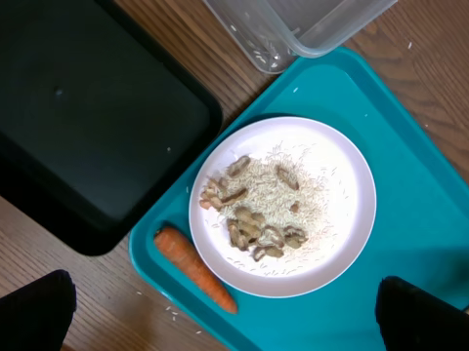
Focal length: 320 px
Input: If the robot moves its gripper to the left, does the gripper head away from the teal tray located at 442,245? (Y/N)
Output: Y.
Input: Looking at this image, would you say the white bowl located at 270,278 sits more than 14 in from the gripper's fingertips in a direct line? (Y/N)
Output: N.
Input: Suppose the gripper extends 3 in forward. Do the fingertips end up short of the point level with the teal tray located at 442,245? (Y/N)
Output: Y.
